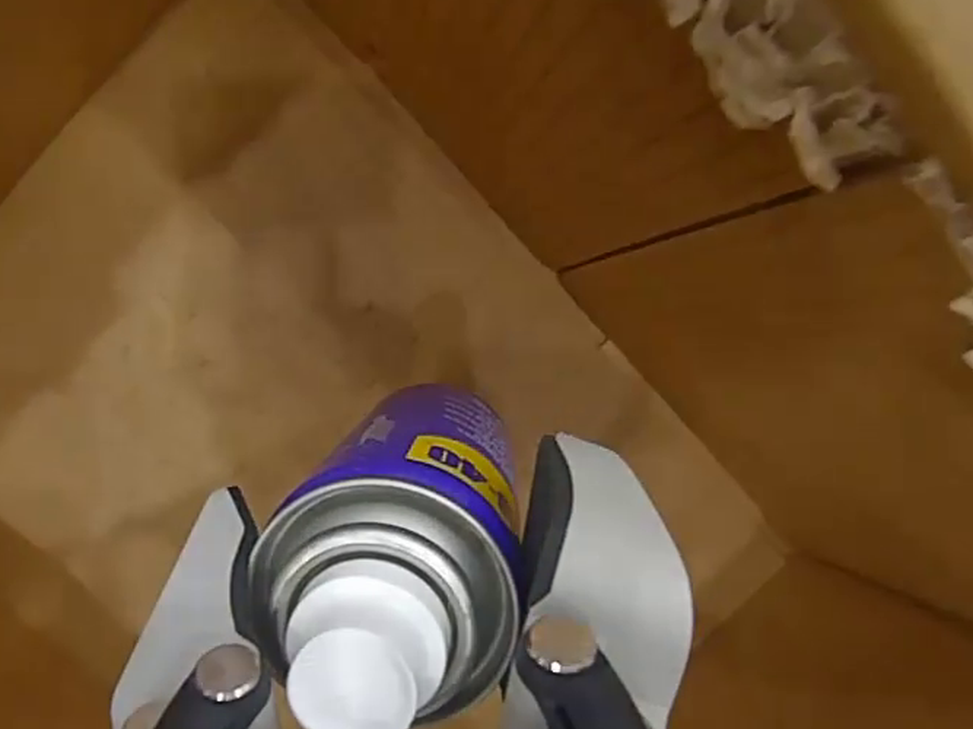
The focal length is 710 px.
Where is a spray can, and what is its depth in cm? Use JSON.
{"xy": [381, 572], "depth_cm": 9.4}
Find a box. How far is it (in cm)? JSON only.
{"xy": [108, 91], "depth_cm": 21.9}
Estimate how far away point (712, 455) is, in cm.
26.3
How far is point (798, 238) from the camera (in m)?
0.12
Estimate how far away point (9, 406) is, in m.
0.24
